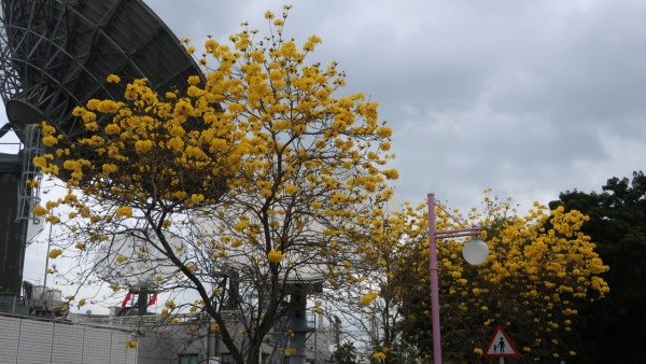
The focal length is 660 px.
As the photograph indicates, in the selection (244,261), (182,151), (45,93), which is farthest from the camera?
(45,93)

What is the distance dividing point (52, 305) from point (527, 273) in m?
19.5

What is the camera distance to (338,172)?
13273mm

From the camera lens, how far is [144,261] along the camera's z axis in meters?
11.0

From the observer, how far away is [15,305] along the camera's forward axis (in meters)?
23.3

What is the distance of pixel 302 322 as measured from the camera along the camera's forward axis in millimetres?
26578

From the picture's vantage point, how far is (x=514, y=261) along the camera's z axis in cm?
1911

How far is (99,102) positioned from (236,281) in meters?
3.76

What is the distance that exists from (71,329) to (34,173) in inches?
318

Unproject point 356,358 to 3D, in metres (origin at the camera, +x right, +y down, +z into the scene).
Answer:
(1.30, 6.73, 25.14)

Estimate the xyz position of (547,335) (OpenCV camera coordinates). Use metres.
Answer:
(7.86, 5.37, 23.03)

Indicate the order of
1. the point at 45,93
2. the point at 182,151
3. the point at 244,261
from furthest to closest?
the point at 45,93, the point at 244,261, the point at 182,151

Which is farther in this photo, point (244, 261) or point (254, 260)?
point (244, 261)

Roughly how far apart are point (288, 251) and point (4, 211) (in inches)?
738

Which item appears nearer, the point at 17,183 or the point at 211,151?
the point at 211,151

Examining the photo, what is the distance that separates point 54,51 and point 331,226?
15.5 m

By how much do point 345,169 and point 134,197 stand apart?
4014 mm

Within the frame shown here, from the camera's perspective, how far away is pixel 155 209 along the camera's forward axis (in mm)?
11078

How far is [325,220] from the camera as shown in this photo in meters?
11.8

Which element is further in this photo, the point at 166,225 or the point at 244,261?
the point at 244,261

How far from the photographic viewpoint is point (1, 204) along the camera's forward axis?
26.2 m

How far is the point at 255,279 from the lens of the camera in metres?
12.2

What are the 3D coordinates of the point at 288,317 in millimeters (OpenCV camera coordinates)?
(-1190, 4595, 22359)
